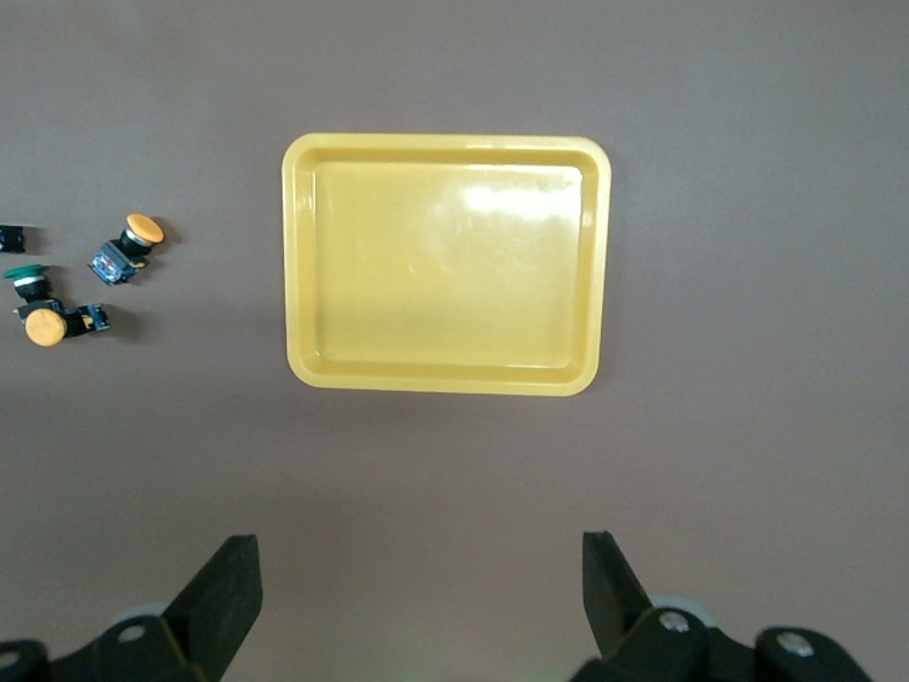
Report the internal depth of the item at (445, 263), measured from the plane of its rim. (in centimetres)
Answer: 2.6
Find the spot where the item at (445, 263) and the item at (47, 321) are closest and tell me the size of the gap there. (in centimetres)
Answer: 20.8
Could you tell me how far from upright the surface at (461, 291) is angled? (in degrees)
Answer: 90
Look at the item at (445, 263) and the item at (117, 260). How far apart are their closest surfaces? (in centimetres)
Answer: 13.8
